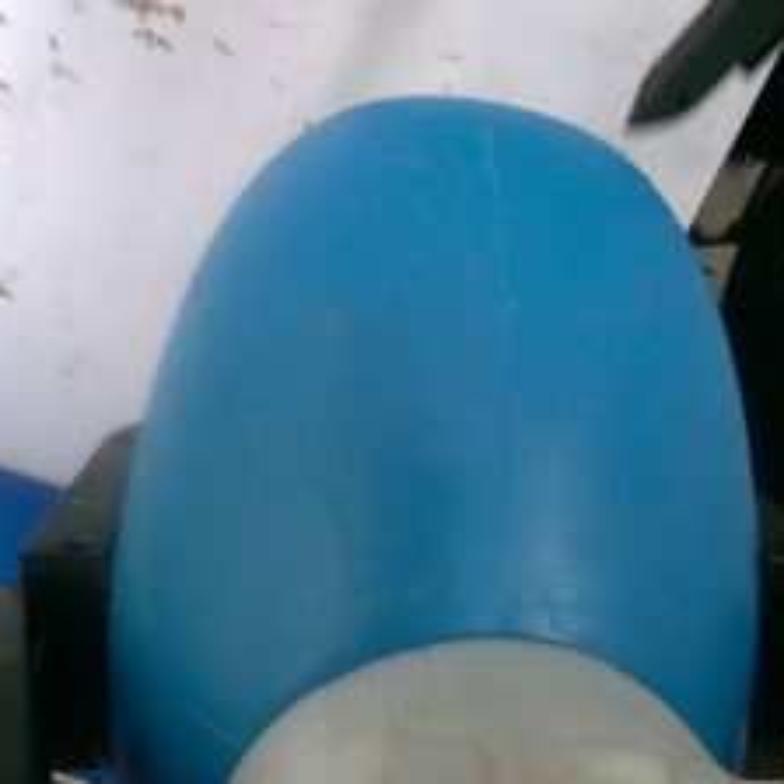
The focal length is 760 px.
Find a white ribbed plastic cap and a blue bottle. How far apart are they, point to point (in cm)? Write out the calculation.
White ribbed plastic cap: pixel (477, 740), depth ≈ 5.0 cm
Blue bottle: pixel (442, 463), depth ≈ 6.6 cm
Offset in the image plane ≈ 1.8 cm
Depth offset = 6.6 − 5.0 = 1.6 cm
Distance = √(offset in the image plane² + depth offset²) = √(1.8² + 1.6²) = 2.4 cm
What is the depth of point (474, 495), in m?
0.065
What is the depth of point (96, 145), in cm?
30.3
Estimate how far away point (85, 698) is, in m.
0.078
